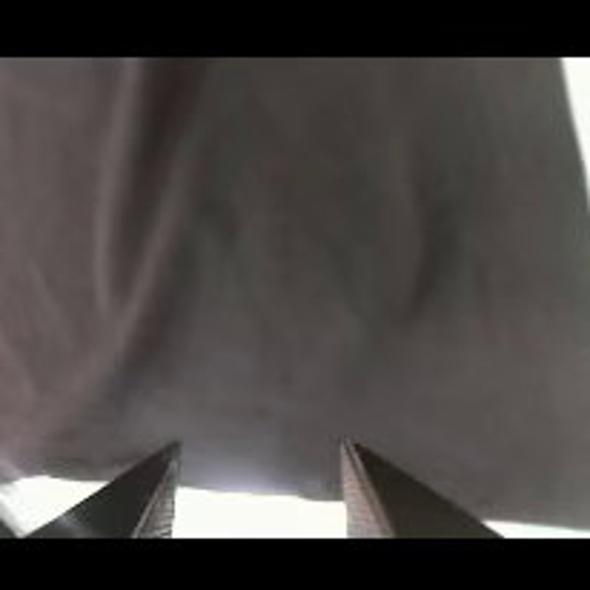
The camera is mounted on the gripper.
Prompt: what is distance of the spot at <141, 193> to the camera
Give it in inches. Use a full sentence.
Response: Seen from the camera, the spot at <141, 193> lies at a depth of 10 in.

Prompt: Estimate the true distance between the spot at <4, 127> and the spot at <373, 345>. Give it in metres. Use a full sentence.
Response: The distance of the spot at <4, 127> from the spot at <373, 345> is about 0.19 m.

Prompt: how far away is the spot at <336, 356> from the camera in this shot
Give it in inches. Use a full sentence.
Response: The estimated depth of the spot at <336, 356> from the camera is 9 in.

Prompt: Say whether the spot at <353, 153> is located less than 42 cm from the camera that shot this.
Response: Yep.

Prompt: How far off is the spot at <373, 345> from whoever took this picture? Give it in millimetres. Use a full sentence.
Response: The distance between the lens and the spot at <373, 345> is 229 mm.

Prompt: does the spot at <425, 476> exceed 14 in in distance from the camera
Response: Nope.

